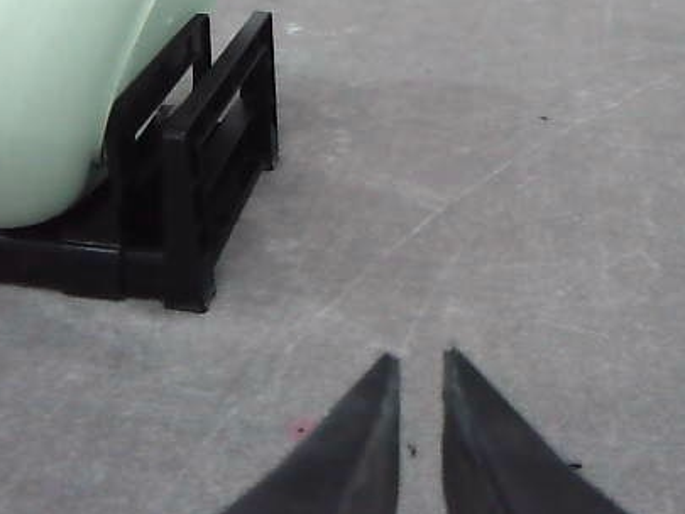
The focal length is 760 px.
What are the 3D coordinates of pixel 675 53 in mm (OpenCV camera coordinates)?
(239, -146, 521)

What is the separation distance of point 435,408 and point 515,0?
17.00 inches

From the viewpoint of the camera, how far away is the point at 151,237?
30.6 centimetres

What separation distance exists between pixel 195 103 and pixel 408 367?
122 millimetres

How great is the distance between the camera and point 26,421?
26.4 centimetres

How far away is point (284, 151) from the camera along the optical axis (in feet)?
1.322

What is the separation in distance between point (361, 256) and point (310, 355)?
63mm

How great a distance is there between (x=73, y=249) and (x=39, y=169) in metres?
0.056

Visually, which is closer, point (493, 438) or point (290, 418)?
point (493, 438)

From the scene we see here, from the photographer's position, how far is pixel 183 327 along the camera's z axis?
0.299m

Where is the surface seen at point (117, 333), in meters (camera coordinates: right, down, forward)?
(-0.082, 0.028, 0.296)

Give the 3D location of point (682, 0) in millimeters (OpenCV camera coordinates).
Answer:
(288, -217, 612)

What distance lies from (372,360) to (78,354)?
0.105 meters

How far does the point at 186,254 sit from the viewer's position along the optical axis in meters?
0.291

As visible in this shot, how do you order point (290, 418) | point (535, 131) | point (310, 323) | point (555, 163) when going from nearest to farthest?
point (290, 418)
point (310, 323)
point (555, 163)
point (535, 131)

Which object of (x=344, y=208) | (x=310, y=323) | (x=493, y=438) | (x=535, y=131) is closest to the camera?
(x=493, y=438)

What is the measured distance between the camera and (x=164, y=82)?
29.6 cm

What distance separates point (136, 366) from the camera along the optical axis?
0.284 meters

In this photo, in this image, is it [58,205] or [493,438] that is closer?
[493,438]

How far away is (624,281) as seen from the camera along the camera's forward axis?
12.68 inches

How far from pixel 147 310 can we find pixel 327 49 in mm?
264

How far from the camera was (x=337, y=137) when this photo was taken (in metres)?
0.416
